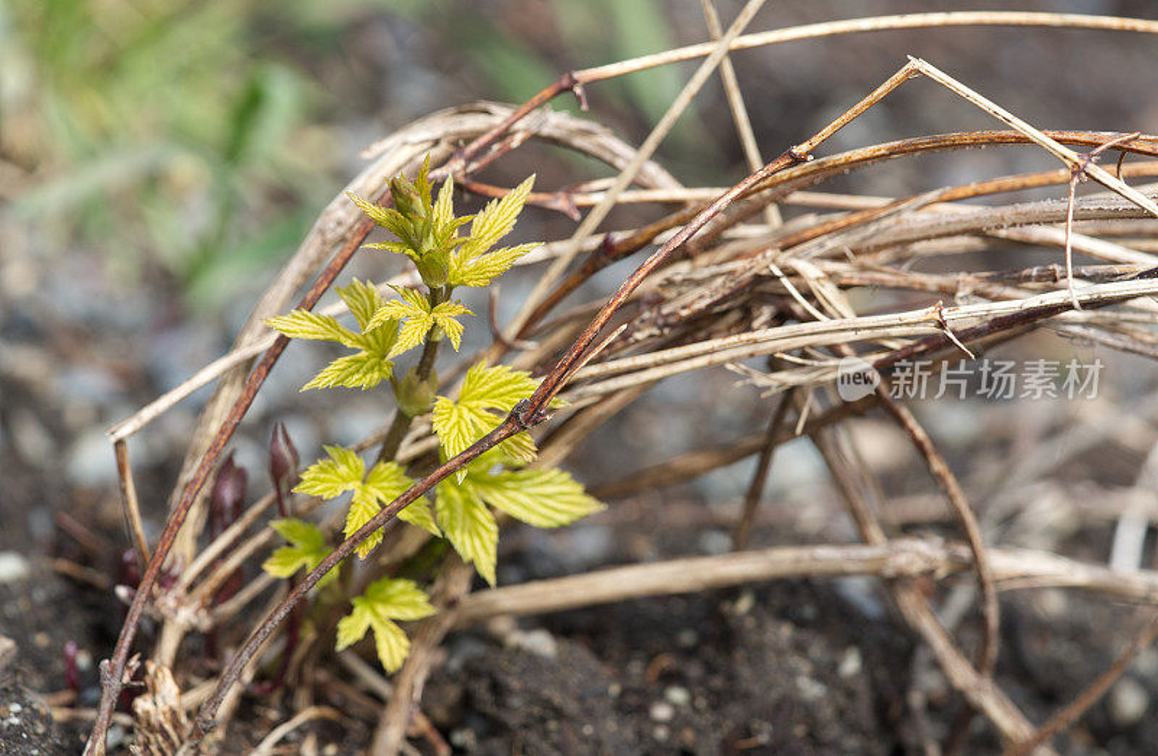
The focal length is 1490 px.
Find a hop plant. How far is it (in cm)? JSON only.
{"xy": [416, 397], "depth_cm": 38.9}
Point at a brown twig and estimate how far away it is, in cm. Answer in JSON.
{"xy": [760, 472], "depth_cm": 46.9}
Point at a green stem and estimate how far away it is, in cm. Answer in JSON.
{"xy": [423, 377], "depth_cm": 38.9}
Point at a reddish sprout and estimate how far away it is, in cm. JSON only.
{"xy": [282, 465], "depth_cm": 42.1}
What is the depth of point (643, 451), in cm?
66.4
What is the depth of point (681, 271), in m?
0.43
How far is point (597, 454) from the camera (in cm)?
65.1
